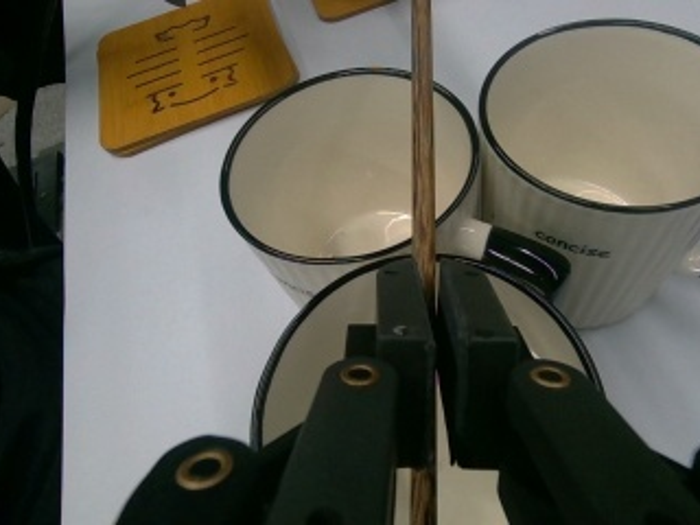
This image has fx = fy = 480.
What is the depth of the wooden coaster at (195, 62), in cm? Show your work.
Real size: about 13.9 cm
Edge pixels: (101, 102), (277, 29)
Size in pixels = sqrt((277 - 101)^2 + (102 - 29)^2) = 191 px
Distance from the camera = focal length * real size / size in pixels = 480 * 13.9 / 191 = 34.9 cm
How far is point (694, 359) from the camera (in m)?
0.20
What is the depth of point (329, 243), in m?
0.25
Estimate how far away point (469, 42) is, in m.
0.32
